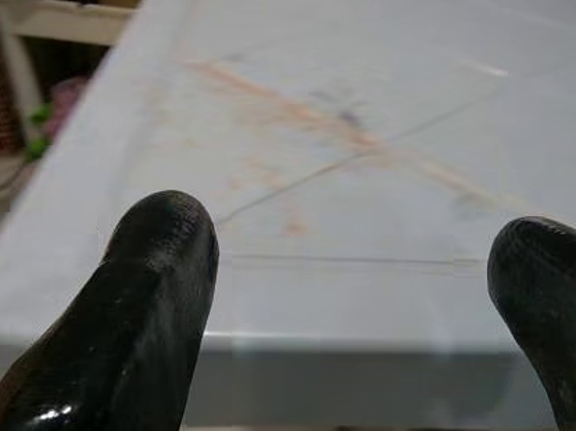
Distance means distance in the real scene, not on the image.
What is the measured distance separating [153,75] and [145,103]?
0.095ft

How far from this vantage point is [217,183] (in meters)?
0.218

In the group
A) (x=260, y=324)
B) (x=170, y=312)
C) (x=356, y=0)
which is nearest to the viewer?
(x=170, y=312)

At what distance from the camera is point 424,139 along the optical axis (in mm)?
250

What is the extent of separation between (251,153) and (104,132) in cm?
6.2

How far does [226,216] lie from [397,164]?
0.252 feet

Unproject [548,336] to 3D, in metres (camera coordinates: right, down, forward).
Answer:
(0.040, 0.019, 0.084)

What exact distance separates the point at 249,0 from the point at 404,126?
0.580 ft

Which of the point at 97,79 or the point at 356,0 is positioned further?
the point at 356,0

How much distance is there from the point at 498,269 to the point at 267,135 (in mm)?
158

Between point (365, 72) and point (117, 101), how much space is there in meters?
0.127

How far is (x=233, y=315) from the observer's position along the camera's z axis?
6.68 inches

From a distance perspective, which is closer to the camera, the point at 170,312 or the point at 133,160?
the point at 170,312

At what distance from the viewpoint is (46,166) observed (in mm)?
218

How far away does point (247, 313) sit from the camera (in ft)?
0.560

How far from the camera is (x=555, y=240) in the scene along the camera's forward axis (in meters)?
0.088

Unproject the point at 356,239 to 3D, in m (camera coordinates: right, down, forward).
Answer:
(0.024, 0.008, 0.198)

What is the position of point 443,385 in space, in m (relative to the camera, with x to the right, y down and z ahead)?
(0.047, 0.052, 0.170)

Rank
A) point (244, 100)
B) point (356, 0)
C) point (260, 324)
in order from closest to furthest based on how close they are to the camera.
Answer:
1. point (260, 324)
2. point (244, 100)
3. point (356, 0)

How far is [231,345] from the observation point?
0.535 feet

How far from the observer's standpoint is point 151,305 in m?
0.070

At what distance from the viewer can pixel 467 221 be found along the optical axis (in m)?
0.207

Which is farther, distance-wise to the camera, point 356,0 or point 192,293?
point 356,0
